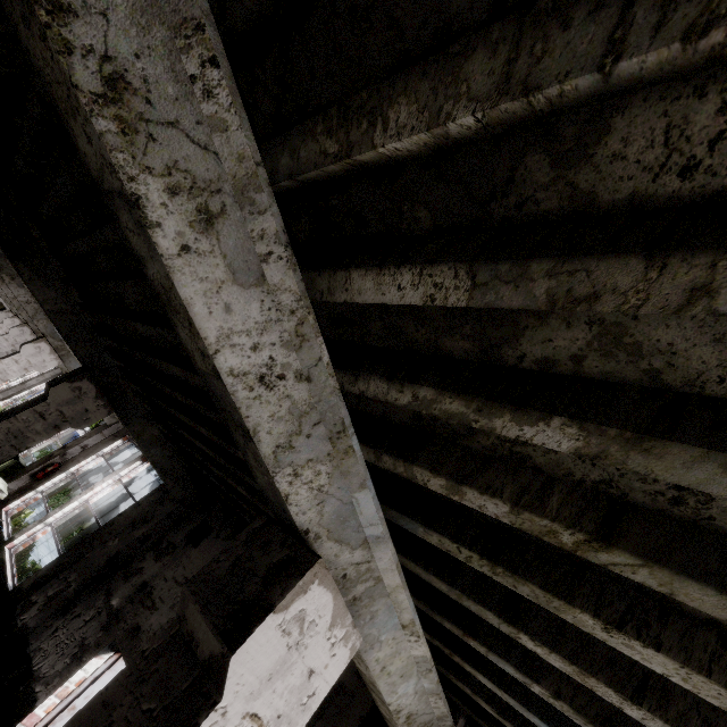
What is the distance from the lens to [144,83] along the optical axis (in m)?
1.10

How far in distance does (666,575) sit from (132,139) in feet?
7.30

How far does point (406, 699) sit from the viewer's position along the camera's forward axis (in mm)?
2885

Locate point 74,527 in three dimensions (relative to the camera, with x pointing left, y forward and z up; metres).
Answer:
(16.50, 20.75, -9.37)

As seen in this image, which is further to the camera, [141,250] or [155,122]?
[141,250]

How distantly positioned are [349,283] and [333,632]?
1869 millimetres

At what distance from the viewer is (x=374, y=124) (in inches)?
43.3

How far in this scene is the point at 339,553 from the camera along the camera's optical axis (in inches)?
81.3

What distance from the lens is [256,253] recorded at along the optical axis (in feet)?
4.52

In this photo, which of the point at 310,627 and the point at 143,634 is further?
the point at 143,634

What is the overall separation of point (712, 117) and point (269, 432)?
65.8 inches

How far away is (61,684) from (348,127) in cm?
773

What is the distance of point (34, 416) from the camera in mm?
5551

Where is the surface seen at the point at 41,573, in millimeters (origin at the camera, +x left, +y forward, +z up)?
(6226, 7027, -4052)

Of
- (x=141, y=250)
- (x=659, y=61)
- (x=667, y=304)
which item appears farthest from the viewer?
(x=141, y=250)

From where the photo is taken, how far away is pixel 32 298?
9.77 metres

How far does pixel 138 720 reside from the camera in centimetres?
154

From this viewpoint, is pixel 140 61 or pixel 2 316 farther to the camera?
pixel 2 316

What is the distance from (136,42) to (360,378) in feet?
4.69

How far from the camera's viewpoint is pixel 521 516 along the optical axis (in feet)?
5.07

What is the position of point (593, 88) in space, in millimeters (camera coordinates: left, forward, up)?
(-505, 798, 605)

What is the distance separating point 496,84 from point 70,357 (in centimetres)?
1311

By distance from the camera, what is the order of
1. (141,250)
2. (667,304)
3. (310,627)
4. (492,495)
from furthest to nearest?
(310,627) → (492,495) → (141,250) → (667,304)
